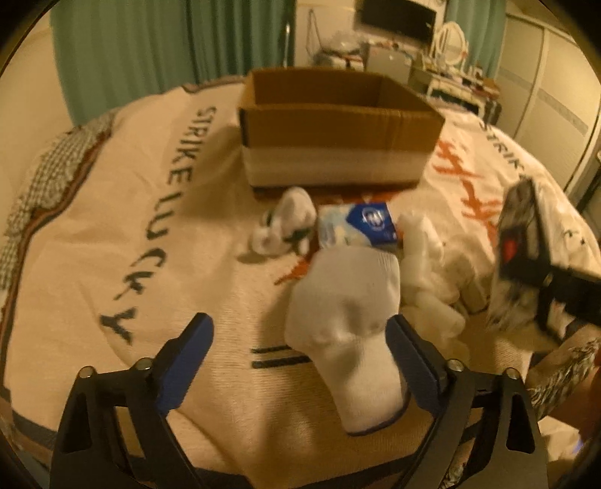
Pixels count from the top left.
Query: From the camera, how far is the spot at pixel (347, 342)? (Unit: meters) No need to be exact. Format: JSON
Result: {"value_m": 0.13}
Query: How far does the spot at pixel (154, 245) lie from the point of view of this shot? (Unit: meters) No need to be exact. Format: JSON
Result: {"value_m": 0.23}
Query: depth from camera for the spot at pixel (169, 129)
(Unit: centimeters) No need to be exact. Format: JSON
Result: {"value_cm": 35}
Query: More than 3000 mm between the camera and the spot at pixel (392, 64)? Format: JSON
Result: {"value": false}
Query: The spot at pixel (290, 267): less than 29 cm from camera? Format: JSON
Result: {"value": true}
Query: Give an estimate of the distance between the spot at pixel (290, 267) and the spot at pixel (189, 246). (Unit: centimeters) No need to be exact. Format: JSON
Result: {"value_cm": 11}
